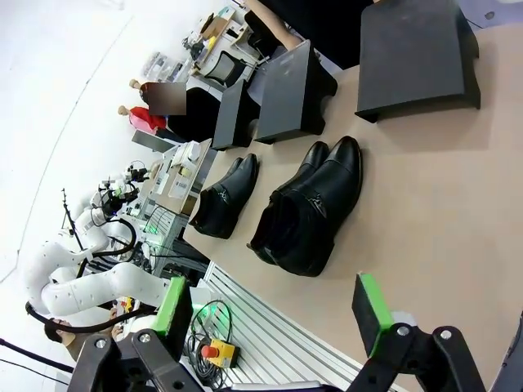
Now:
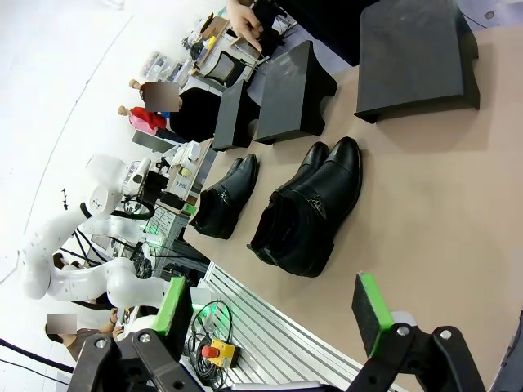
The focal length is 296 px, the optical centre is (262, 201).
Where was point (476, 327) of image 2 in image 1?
[477, 327]
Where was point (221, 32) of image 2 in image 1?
[222, 32]
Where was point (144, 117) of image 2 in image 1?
[144, 117]
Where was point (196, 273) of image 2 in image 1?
[196, 272]
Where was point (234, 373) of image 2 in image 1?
[234, 373]
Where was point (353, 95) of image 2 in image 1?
[353, 94]
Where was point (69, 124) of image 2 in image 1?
[69, 124]
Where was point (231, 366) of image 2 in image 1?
[231, 366]
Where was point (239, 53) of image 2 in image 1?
[239, 53]
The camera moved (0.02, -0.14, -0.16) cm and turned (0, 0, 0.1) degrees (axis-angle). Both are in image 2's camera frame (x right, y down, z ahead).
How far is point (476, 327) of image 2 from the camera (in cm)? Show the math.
Same point in image 1: (477, 327)
Lens distortion: too large to triangulate
Depth ≈ 25.2 cm
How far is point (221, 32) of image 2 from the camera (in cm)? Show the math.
Same point in image 1: (222, 32)
Lens distortion: too large to triangulate
Depth ≈ 460.9 cm
